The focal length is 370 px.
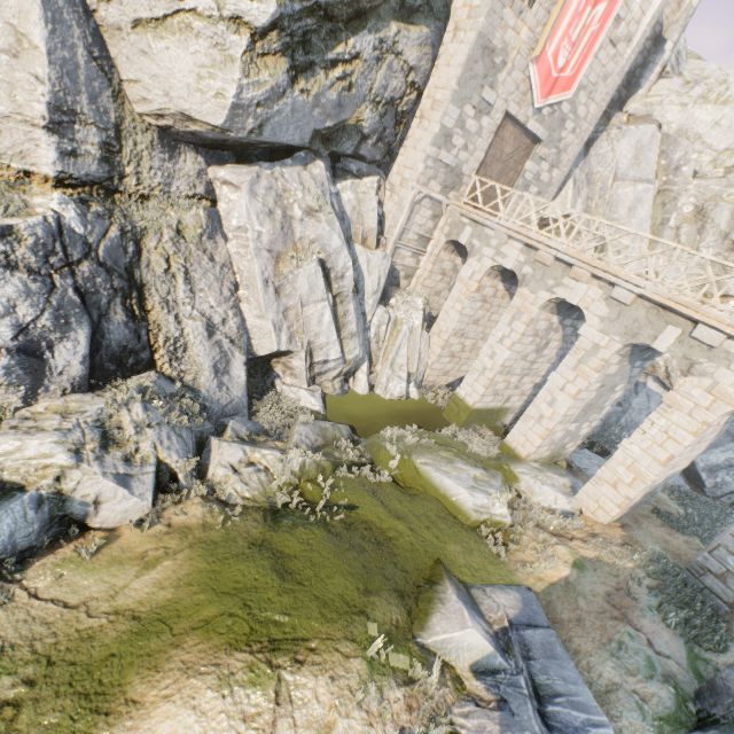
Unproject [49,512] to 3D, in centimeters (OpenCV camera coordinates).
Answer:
(-602, 276, 697)

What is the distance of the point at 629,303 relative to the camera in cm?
1112

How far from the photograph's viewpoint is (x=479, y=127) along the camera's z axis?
50.8 feet

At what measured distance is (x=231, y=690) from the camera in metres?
5.50

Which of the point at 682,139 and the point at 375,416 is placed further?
the point at 682,139

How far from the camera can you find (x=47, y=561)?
22.2ft

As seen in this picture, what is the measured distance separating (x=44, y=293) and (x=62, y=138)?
12.5ft

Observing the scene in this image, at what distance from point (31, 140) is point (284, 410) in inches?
372

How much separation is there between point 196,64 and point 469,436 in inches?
615

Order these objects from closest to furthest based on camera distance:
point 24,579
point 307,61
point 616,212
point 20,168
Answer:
point 24,579 → point 20,168 → point 307,61 → point 616,212

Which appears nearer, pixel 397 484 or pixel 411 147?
pixel 397 484

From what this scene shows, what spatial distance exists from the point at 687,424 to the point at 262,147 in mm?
15356

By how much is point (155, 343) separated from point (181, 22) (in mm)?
8417

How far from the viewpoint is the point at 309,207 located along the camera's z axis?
1297 cm

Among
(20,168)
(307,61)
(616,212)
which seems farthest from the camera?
(616,212)

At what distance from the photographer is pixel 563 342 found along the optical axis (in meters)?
16.2

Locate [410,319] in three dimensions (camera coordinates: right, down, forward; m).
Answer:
(2.00, -2.21, 17.05)

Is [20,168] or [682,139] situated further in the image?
[682,139]

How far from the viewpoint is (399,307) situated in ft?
56.2

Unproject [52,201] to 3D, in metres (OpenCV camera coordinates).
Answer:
(-7.22, -3.80, 8.42)

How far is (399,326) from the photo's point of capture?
17016 millimetres

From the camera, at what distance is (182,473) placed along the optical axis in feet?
29.4

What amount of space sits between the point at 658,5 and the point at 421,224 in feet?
45.6
